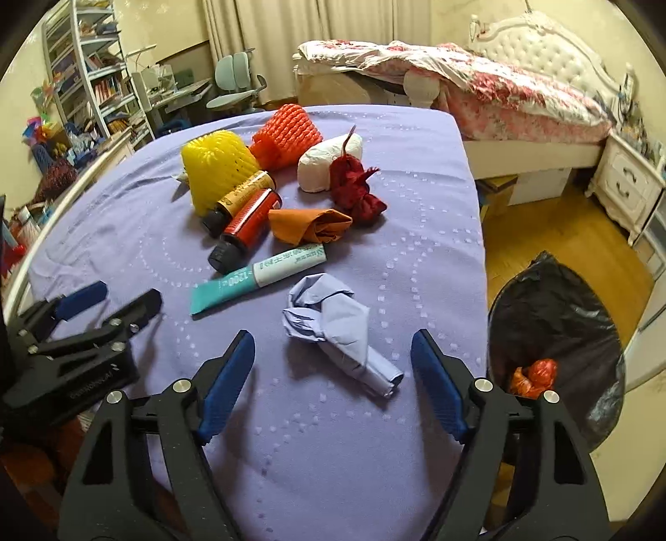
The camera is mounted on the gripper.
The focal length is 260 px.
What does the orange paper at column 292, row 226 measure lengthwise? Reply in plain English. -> I make the orange paper at column 292, row 226 about 2.0 inches.
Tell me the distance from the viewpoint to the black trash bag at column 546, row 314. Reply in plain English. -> The depth is 11.1 inches.
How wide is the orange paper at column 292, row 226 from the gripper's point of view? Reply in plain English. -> Maybe 0.8 inches.
